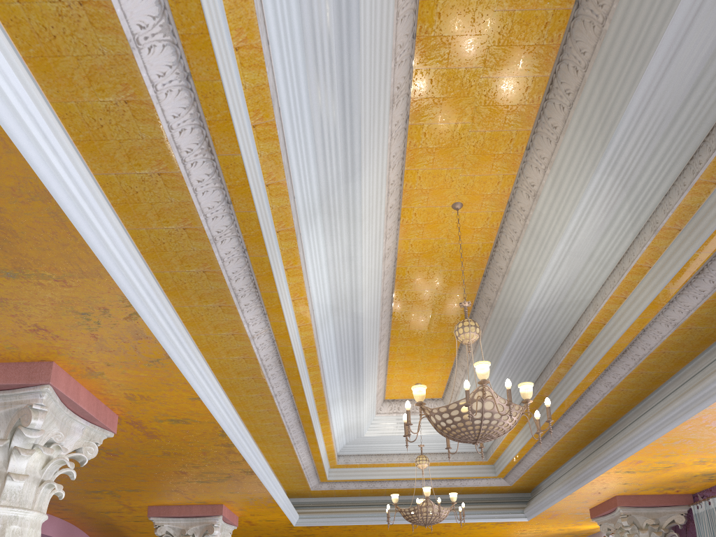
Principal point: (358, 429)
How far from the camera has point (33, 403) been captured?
3.80 meters

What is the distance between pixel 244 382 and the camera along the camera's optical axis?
5.61m

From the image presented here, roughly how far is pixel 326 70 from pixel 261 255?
3.72 feet

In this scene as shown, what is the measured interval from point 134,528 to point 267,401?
17.4 feet

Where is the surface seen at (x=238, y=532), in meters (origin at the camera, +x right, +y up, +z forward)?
(-2.15, -1.86, 10.82)

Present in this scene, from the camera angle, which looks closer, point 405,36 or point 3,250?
point 3,250

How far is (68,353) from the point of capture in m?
3.69

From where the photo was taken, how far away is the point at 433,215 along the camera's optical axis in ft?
16.8

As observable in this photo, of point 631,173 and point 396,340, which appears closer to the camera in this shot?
point 631,173

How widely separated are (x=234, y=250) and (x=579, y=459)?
6.16m

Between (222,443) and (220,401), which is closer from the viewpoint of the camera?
(220,401)

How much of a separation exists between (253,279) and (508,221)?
237cm

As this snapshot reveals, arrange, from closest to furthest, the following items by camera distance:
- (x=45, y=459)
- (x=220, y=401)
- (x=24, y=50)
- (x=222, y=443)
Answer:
(x=24, y=50), (x=45, y=459), (x=220, y=401), (x=222, y=443)

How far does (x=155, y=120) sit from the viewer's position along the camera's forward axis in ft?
8.87

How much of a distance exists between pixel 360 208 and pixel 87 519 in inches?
279

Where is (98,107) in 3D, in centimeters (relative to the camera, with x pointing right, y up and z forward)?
(-114, 141, 263)

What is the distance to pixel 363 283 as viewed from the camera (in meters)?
5.28

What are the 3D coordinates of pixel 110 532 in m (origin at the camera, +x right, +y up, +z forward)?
(-4.34, -1.81, 10.51)

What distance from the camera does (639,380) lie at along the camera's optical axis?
19.0 feet

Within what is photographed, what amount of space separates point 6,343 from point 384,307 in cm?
374

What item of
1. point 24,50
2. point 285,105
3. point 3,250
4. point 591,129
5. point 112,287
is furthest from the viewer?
point 591,129

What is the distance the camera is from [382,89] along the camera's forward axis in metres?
3.57

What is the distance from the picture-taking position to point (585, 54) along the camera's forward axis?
11.5 ft
